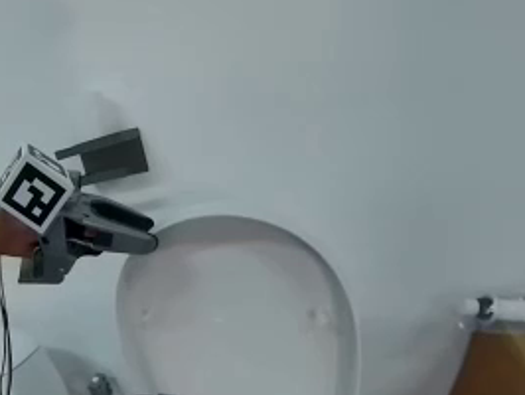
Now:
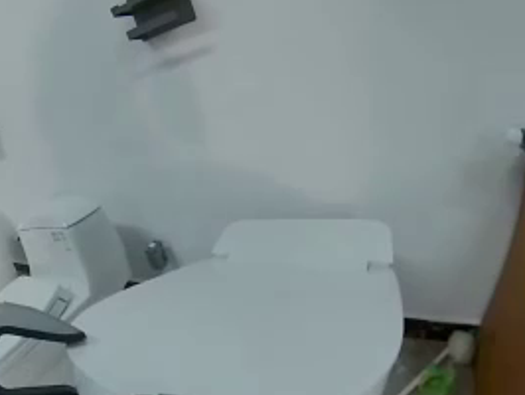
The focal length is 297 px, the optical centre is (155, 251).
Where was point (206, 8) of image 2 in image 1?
[159, 160]
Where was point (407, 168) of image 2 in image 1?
[359, 327]
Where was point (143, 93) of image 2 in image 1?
hidden
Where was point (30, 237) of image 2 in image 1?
out of view
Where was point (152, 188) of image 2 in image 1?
[96, 324]
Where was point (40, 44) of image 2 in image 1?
out of view
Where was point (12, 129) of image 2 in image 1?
out of view
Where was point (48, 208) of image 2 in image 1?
out of view
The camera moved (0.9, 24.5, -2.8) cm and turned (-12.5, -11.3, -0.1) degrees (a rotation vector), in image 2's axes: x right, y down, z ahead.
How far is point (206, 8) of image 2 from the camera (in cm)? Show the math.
Same point in image 1: (159, 160)
Lens distortion: too large to triangulate
Depth by eye ≈ 58.5 cm
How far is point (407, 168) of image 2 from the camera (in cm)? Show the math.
Same point in image 1: (359, 327)
Lens distortion: too large to triangulate
Depth by eye ≈ 55.6 cm
